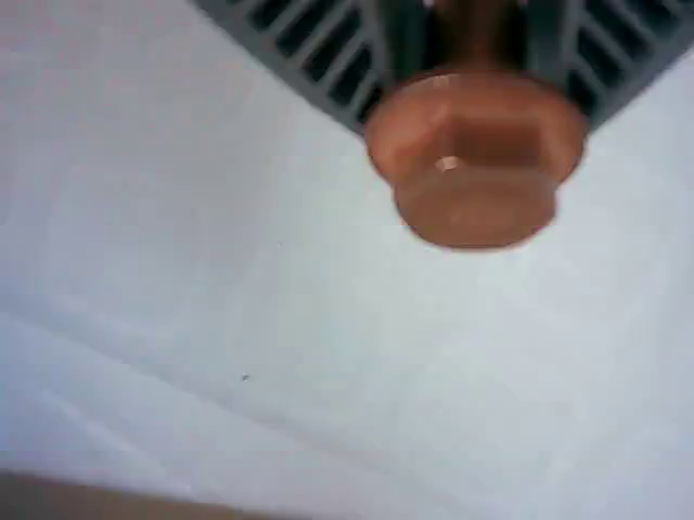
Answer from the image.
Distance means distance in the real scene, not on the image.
The distance separating pixel (257, 347) and pixel (575, 445) is roughly 22 centimeters.
A straight line from pixel (362, 489) to pixel (390, 478) would be 2 centimeters long.
Pixel (362, 489) is at a depth of 29 centimeters.
Pixel (239, 101) appears at a camera distance of 33 centimeters.
